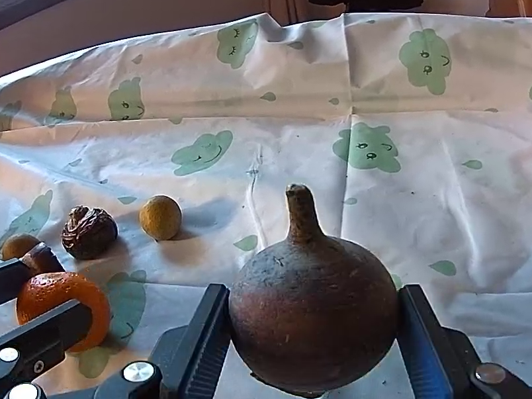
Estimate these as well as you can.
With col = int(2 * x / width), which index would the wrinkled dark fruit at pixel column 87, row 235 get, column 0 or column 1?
column 0
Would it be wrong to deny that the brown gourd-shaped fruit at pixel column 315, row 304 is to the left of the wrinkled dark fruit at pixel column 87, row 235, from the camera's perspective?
no
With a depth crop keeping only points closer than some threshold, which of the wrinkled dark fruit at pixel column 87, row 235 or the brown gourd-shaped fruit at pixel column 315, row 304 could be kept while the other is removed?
the brown gourd-shaped fruit
